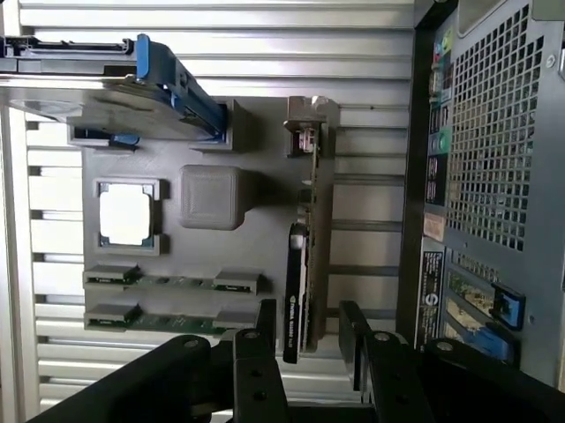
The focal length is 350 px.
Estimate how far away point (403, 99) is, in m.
0.29
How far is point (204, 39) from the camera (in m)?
0.29
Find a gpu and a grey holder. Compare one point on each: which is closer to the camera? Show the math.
Gpu: pixel (300, 265), depth ≈ 22.2 cm
Grey holder: pixel (213, 198), depth ≈ 15.5 cm
Comparison: 15.5 < 22.2
Closer: grey holder
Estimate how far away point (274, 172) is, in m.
0.29
